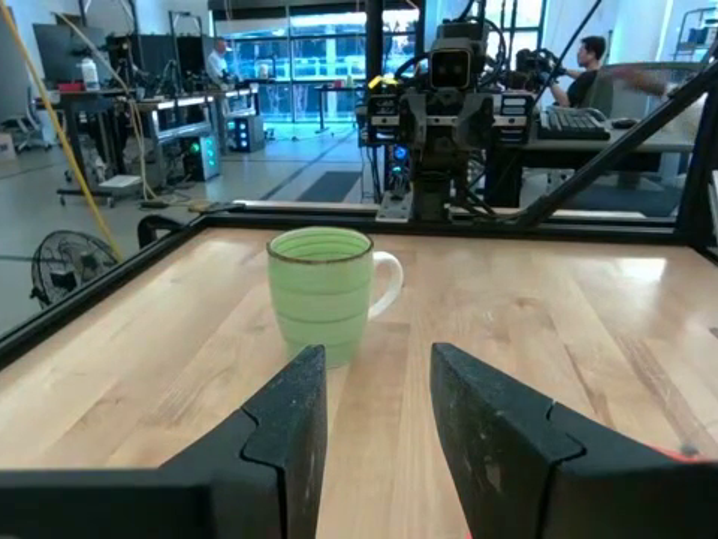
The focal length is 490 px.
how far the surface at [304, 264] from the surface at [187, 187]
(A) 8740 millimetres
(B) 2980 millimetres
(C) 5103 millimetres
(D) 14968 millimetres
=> (C)
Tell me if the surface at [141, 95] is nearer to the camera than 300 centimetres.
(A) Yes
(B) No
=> (B)
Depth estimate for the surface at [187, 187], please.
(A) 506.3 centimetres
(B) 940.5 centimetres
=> (A)
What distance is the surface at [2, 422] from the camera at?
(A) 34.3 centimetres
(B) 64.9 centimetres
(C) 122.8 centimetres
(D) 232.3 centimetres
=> (A)
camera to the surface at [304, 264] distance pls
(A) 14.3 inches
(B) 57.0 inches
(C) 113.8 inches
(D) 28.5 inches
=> (A)
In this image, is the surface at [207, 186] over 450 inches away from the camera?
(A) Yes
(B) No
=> (B)
